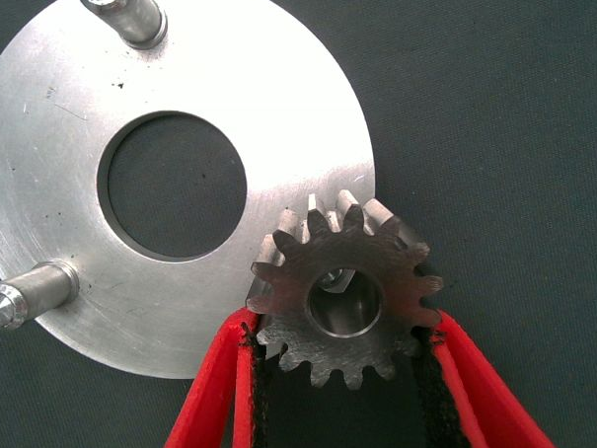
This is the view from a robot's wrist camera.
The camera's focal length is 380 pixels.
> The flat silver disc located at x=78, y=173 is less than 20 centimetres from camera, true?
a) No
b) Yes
b)
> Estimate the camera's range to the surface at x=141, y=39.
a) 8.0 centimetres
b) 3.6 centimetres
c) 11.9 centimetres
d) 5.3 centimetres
c)
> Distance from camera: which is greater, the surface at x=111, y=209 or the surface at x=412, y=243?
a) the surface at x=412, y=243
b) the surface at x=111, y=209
b)
